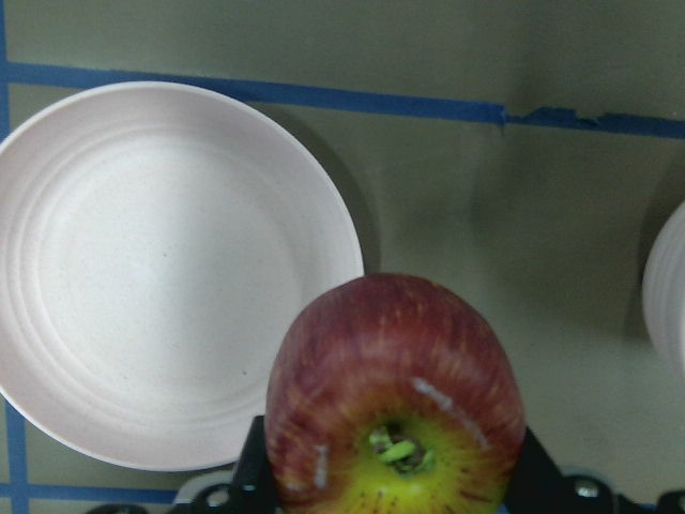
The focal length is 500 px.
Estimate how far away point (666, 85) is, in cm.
26.2
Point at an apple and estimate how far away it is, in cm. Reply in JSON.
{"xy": [396, 392], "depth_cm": 11.5}
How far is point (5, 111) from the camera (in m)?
0.249
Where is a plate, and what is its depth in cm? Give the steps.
Pixel: (140, 280)
Opposite edges: (181, 86), (181, 470)
Size in pixels = 470 - 86 = 384 px
True size ≈ 20.1 cm
Distance from the camera = focal length * true size / size in pixels = 500 * 20.1 / 384 = 26.2 cm
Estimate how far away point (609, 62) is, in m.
0.258
